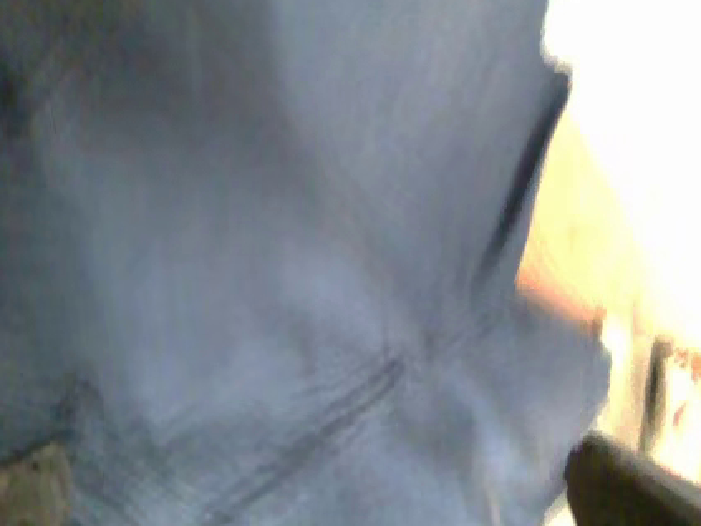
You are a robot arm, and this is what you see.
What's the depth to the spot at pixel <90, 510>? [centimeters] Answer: 20.7 centimeters.
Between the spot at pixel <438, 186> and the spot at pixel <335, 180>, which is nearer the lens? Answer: The spot at pixel <335, 180> is closer to the camera.
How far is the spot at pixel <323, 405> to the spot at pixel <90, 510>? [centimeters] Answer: It's about 13.2 centimeters.
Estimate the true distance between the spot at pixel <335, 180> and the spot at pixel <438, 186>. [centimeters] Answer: Close to 9.9 centimeters.
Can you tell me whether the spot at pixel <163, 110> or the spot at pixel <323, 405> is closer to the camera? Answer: I'd say the spot at pixel <163, 110>.
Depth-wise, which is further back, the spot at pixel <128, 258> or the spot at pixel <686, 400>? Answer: The spot at pixel <686, 400>, it's more distant.
